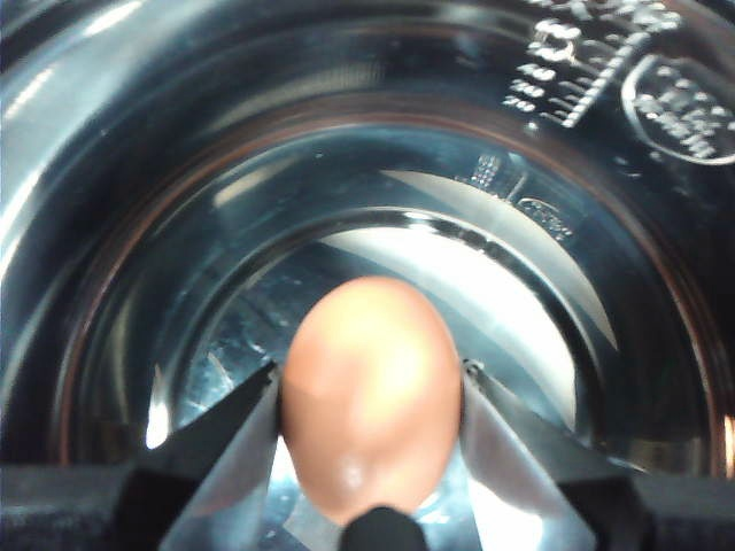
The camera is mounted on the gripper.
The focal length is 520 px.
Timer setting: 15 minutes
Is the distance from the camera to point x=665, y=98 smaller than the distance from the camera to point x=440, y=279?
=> Yes
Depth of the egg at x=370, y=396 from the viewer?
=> 10.6 centimetres
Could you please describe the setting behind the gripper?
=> A shiny round container with measuring marks
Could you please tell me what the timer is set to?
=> The timer is set to 15 minutes.
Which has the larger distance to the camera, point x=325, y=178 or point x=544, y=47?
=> Point x=325, y=178
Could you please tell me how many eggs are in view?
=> There is one egg in view.
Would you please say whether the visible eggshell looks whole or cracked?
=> Whole
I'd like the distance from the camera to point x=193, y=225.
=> 15.2 centimetres
